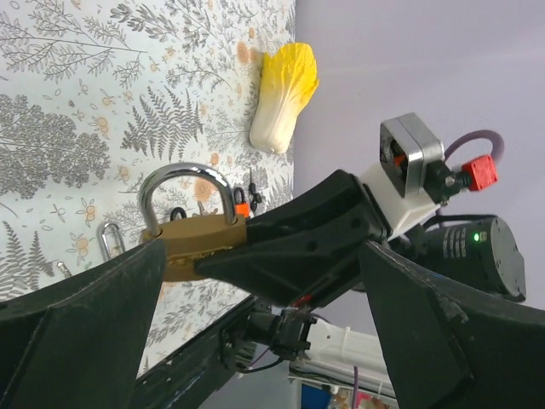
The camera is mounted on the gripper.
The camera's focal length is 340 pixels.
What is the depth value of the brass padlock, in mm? 213 mm
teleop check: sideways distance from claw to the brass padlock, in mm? 46 mm to the left
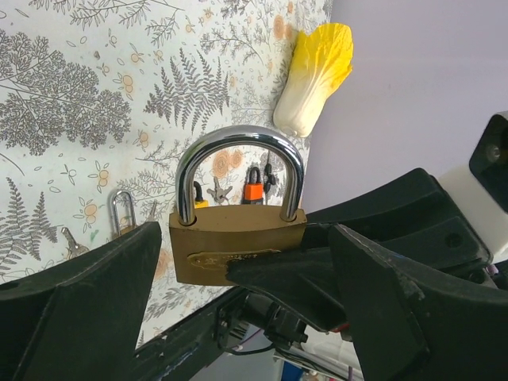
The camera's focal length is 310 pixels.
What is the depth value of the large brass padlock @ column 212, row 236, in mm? 146 mm
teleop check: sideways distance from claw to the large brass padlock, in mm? 15 mm to the left
